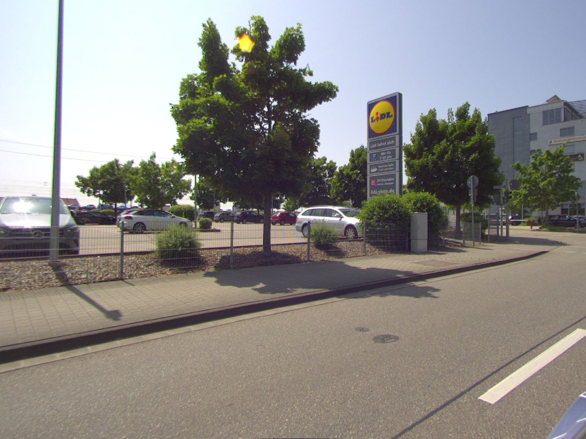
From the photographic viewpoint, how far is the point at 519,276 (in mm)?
8953

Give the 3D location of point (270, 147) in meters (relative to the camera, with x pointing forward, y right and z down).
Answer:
(8.66, -0.54, -1.64)

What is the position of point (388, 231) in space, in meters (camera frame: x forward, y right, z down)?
(13.70, 3.62, 0.43)

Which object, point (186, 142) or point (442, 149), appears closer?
point (186, 142)

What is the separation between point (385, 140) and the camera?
19241 millimetres

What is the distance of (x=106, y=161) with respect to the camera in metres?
43.0

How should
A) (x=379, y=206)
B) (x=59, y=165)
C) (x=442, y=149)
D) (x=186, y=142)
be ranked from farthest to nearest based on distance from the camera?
(x=442, y=149) > (x=379, y=206) > (x=186, y=142) > (x=59, y=165)

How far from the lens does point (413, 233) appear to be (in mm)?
13638

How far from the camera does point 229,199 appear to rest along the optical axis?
9989mm

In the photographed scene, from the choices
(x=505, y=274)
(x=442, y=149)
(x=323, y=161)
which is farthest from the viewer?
(x=323, y=161)

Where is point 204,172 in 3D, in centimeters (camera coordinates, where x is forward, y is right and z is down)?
(879, -212, -110)

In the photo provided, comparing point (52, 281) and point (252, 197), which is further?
point (252, 197)

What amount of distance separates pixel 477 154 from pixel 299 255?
16119 millimetres

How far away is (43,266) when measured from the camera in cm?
742

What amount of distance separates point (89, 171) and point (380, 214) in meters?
39.3

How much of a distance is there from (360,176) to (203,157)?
104ft

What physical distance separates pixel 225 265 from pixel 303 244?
3764 millimetres

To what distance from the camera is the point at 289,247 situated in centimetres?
1129

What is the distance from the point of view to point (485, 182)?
74.6 ft

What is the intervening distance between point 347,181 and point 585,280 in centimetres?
2864

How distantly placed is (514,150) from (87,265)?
7202 centimetres

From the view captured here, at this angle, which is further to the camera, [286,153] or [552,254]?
[552,254]

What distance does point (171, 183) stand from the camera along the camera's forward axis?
32.4 meters
